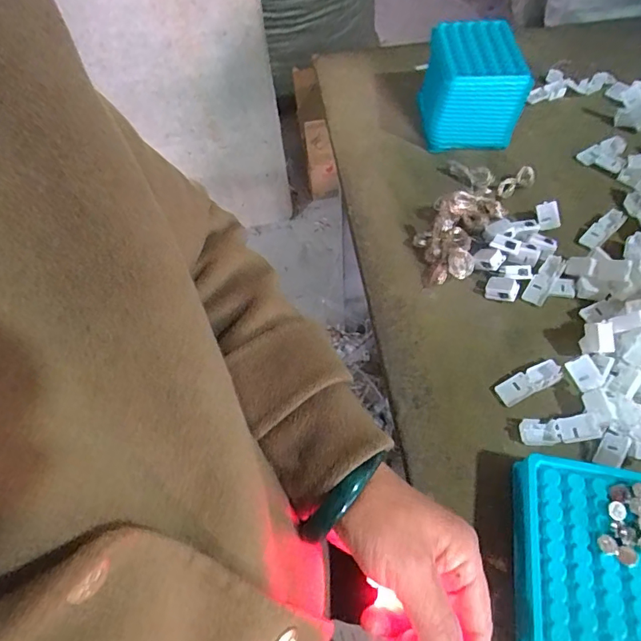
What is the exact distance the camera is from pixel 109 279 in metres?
0.171

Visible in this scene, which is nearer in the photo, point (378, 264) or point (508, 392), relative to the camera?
point (508, 392)

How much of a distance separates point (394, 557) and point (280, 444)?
0.281 ft

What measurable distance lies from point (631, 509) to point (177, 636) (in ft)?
0.913

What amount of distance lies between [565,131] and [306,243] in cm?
87.9

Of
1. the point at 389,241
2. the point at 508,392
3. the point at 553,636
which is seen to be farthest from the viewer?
the point at 389,241

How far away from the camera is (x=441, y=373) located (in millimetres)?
385

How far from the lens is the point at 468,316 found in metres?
0.414

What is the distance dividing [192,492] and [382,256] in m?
0.318

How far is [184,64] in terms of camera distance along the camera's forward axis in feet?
3.071

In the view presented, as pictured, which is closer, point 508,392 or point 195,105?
point 508,392

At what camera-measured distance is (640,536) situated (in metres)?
0.282

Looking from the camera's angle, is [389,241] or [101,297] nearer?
[101,297]

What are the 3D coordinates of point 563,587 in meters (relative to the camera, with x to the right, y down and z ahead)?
(0.147, 0.162, 0.276)

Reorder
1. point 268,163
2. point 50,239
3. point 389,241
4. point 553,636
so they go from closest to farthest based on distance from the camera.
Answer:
point 50,239
point 553,636
point 389,241
point 268,163

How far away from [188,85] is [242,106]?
119 millimetres

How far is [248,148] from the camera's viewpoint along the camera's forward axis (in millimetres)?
1173

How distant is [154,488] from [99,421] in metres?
0.038

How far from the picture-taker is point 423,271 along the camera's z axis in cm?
44.0

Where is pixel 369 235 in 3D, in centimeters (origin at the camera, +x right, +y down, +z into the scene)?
(5.0, -8.8, 46.8)

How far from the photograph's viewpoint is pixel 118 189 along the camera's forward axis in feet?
0.551

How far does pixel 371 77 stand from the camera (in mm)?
612

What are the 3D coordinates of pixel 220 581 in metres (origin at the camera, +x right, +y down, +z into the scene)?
(-0.042, 0.109, 0.190)
